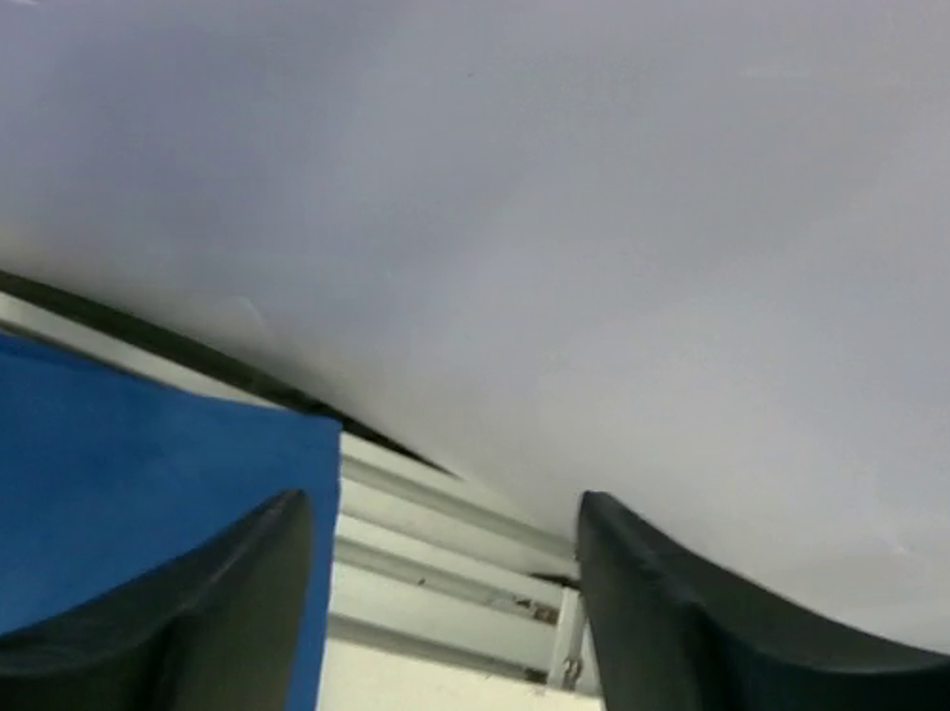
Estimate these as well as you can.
Question: Right or left: which way to slide the gripper toward the blue cloth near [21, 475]? Answer in JSON.
Answer: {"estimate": "left"}

Question: How far is it, along the gripper's heading, from the fingertips to the blue cloth in inches? Answer in JSON.
Answer: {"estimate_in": 2.1}

